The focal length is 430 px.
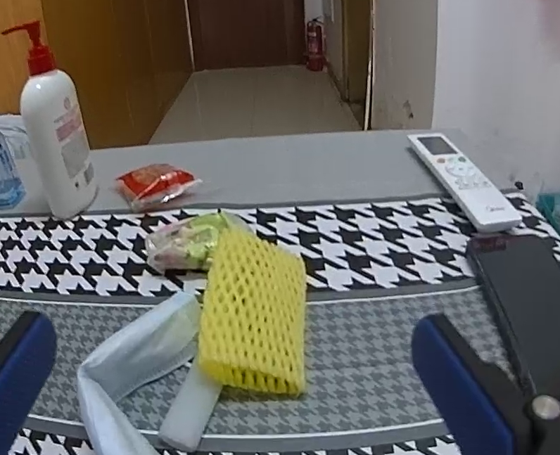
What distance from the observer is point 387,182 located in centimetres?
43.8

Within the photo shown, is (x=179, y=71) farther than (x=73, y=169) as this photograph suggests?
Yes

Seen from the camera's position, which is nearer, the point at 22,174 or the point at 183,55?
the point at 22,174

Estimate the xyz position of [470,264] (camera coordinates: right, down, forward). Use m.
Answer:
(0.153, 0.032, 0.323)

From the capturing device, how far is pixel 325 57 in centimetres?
349.9

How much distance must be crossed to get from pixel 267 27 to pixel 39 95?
3.609 metres

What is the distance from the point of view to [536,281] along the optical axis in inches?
11.18

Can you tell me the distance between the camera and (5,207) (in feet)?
1.398

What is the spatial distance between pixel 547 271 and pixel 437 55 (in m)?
1.090

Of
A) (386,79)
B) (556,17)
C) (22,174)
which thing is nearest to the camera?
(22,174)

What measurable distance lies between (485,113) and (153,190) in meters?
1.253

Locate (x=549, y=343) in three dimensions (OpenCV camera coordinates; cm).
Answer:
(17.8, 7.9, 23.7)

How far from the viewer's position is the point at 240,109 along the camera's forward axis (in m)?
2.844

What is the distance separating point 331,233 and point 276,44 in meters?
3.658

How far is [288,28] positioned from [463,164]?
356.7cm

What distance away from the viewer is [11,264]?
34.0 cm

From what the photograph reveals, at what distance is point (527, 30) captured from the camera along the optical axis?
112.5cm

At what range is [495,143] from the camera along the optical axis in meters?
1.356

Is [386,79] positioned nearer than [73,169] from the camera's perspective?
No

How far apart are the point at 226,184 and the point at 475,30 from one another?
43.62 inches

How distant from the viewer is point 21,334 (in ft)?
0.294

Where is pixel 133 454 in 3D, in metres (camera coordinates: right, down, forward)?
(-0.066, 0.109, 0.175)

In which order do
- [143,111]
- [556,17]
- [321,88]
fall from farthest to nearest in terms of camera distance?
[321,88] > [143,111] > [556,17]
